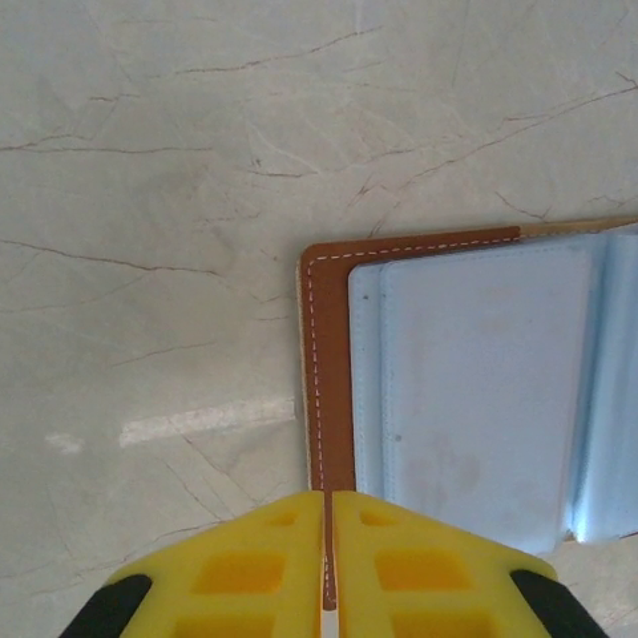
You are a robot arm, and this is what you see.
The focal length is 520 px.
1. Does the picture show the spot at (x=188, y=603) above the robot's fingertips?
No.
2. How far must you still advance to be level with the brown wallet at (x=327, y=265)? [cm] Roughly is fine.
Looks like 5 cm.
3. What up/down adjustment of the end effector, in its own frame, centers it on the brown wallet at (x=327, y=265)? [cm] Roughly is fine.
It's 3 cm up.
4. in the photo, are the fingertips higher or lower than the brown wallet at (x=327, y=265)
In the photo, the fingertips appear lower than the brown wallet at (x=327, y=265).
